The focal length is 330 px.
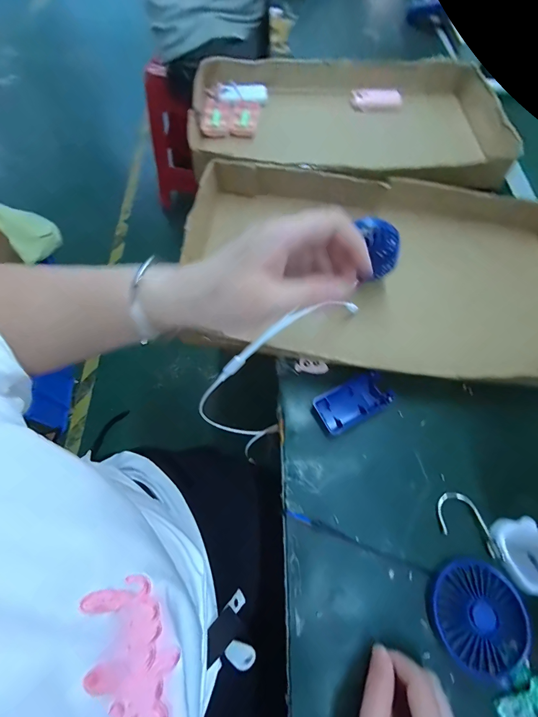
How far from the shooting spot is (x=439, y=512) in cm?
34.9

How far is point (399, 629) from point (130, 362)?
1066mm

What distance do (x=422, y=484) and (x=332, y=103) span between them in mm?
691

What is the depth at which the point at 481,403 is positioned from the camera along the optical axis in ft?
1.35

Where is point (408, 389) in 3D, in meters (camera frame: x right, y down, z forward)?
(0.173, 0.038, 0.410)

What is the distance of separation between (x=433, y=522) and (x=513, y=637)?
0.348ft

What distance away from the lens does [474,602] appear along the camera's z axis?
12.09 inches

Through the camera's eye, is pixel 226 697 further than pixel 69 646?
Yes

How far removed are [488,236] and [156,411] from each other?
86.5 centimetres

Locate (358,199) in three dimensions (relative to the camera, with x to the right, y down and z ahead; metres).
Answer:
(0.137, -0.241, 0.502)

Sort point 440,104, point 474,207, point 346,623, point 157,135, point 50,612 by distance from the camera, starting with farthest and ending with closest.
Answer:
point 157,135
point 440,104
point 474,207
point 346,623
point 50,612

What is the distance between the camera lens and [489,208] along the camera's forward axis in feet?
1.59

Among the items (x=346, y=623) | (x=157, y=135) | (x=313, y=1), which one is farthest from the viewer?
(x=157, y=135)

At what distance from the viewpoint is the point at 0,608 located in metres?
0.14

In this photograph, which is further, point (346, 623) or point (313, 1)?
point (313, 1)

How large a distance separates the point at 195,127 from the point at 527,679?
818 mm

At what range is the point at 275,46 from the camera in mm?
725

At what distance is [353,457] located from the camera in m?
0.37

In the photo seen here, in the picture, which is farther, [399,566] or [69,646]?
[399,566]

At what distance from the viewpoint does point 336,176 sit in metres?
0.48

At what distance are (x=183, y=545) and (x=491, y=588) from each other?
0.982ft

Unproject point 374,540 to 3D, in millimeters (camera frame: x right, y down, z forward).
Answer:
(109, 187, 340)

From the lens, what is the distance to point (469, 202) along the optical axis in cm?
48.8
